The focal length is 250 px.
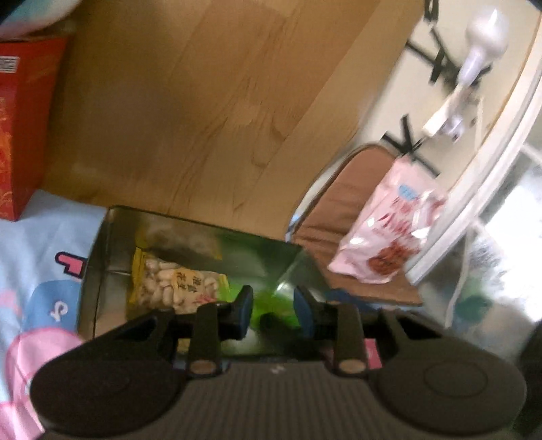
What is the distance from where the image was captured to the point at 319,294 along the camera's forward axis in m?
0.235

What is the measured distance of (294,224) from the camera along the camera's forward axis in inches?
17.60

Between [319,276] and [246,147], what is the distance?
0.195 metres

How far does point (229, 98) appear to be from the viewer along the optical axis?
26.8 cm

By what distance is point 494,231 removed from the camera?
1.546 feet

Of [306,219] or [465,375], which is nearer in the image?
[465,375]

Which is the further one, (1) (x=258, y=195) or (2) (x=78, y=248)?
(1) (x=258, y=195)

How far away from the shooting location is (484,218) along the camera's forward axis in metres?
0.496

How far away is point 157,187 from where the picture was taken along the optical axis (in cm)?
32.2

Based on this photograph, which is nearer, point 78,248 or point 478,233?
point 78,248

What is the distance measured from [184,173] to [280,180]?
144 millimetres

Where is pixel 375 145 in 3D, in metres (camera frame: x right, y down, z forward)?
(0.162, -0.145, 0.378)

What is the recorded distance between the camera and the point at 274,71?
256mm

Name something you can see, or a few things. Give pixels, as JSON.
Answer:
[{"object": "shiny rectangular metal tin", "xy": [102, 271]}]

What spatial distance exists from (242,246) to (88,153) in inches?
9.46

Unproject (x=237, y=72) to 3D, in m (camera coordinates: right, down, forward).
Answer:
(-0.046, -0.185, 0.248)

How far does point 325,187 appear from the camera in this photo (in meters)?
0.410

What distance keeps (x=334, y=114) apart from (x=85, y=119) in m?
0.330
